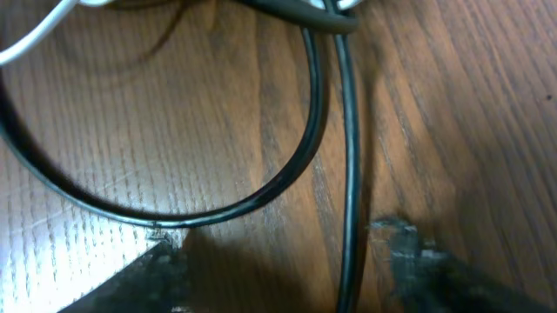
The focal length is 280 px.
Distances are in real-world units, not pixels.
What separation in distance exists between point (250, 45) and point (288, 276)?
0.09m

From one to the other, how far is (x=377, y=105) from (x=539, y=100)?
0.204 feet

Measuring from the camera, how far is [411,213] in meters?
0.10

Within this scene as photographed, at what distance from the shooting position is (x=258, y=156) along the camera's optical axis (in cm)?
10.6

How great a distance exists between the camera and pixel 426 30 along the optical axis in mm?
114

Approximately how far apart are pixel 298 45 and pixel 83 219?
0.348ft

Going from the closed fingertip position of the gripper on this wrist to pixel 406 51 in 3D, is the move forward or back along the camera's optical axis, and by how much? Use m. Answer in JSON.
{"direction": "forward", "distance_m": 0.018}

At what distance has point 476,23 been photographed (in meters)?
0.12

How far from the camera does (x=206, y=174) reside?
0.346ft

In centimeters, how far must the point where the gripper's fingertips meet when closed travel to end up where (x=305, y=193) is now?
2.5

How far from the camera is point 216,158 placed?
0.11 meters

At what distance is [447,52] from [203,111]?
0.10 meters

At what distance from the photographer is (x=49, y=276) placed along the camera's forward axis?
100 millimetres

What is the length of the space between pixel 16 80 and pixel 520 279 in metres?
0.20

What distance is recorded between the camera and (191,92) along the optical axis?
0.367 feet

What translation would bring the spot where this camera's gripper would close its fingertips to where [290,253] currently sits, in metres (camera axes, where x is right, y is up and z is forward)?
(0.005, 0.000, 0.004)

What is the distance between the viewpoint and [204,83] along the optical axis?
11.2cm

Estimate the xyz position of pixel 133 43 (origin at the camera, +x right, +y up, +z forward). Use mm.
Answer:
(-59, 46, 117)

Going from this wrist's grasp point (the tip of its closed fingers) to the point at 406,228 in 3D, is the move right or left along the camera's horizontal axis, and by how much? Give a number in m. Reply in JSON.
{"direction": "right", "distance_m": 0.046}

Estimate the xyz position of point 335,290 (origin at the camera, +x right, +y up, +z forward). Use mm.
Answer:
(20, -47, 96)

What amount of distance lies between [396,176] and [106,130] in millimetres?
112

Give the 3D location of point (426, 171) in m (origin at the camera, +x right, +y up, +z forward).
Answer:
(0.055, -0.006, 0.103)
